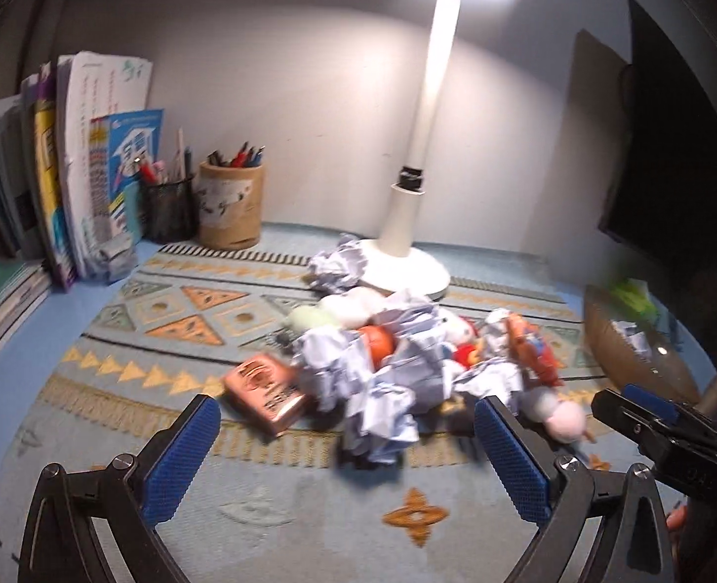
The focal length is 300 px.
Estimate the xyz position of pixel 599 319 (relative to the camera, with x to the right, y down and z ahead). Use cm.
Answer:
(29.6, 2.9, 28.5)

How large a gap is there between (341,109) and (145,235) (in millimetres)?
367

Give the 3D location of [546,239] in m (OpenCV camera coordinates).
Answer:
(0.380, -0.110, 0.524)

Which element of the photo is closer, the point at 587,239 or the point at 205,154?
the point at 205,154

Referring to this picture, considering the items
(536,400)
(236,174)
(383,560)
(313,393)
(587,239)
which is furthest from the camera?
(587,239)

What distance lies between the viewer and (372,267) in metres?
0.401

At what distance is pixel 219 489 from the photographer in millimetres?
144

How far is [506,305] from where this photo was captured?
16.70 inches

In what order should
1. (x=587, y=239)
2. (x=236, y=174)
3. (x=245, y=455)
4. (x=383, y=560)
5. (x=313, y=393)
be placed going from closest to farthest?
(x=383, y=560) < (x=245, y=455) < (x=313, y=393) < (x=236, y=174) < (x=587, y=239)

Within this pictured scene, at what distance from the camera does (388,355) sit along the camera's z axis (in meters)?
0.218

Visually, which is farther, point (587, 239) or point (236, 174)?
point (587, 239)

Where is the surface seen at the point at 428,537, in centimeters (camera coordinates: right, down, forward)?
(4.7, 15.2, 14.1)

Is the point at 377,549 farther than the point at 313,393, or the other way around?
the point at 313,393

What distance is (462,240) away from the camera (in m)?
0.521

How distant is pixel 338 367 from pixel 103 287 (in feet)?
1.038

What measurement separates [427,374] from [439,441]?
6.0 centimetres

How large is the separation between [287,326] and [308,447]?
111mm

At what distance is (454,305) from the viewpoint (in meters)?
0.390

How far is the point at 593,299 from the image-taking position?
12.28 inches

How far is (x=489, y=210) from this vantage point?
1.621 ft

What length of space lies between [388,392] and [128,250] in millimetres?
345

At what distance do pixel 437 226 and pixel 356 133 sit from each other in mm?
206

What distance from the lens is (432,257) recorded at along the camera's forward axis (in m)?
0.465
